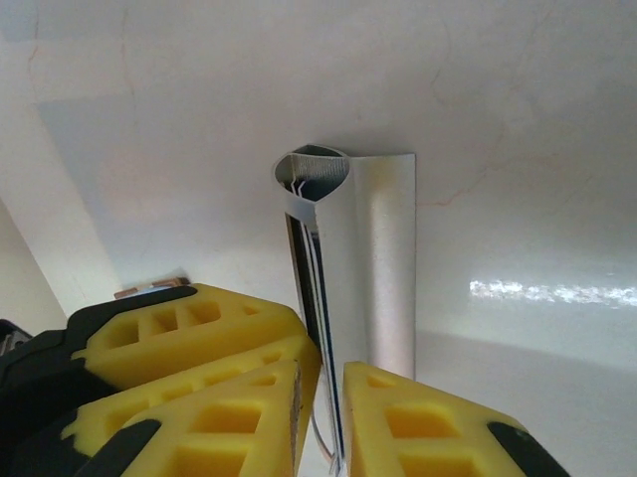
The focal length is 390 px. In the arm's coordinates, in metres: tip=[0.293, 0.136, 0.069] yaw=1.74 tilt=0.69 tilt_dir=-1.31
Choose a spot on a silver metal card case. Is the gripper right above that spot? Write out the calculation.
Silver metal card case: pixel (383, 258)
Spot straight below the gripper: (429, 274)
Error right in the image ≈ -0.015 m
Error up in the image ≈ 0.004 m
Image right, in the arm's axes = (cos(yaw), sin(yaw)) = (cos(1.74), sin(1.74)) = (-0.168, 0.986)
Image up, in the arm's axes = (-sin(yaw), cos(yaw)) = (-0.986, -0.168)
Move = error right × image right + error up × image up = -0.015 × (-0.168, 0.986) + 0.004 × (-0.986, -0.168) = (-0.001, -0.015) m
Goal = tip + move = (0.293, 0.136) + (-0.001, -0.015) = (0.292, 0.121) m
Distance to move = √((-0.001)² + (-0.015)²) = 0.015 m
Lined up (within 0.02 m)? 0.015 < 0.02, so yes
